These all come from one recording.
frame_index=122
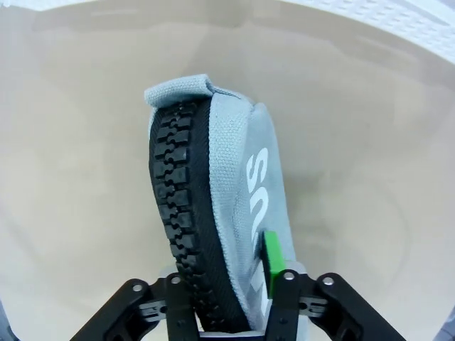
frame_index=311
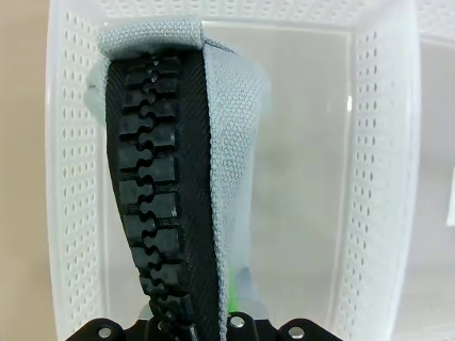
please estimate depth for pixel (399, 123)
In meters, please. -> 0.226 metres
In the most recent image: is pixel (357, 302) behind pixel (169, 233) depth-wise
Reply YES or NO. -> YES
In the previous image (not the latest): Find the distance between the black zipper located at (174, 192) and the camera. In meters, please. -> 0.078 metres
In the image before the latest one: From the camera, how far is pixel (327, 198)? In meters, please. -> 0.172 metres
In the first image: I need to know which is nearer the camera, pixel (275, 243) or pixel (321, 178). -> pixel (275, 243)
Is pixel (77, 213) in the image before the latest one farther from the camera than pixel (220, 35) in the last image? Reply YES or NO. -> NO
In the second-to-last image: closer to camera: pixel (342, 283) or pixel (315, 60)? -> pixel (342, 283)
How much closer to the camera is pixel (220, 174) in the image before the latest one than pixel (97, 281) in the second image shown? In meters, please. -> 0.203 metres
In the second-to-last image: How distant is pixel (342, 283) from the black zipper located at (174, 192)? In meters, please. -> 0.077 metres
